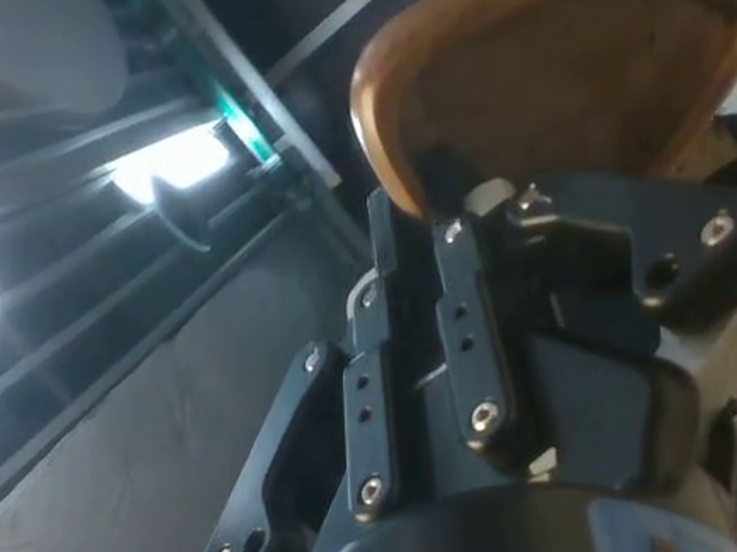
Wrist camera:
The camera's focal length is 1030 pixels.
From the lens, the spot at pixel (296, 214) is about 164 in away.
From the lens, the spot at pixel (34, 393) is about 101 in away.
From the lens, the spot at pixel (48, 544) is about 88 in away.
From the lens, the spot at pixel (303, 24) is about 166 in away.
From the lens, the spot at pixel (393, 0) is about 163 in away.
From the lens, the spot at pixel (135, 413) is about 107 in away.
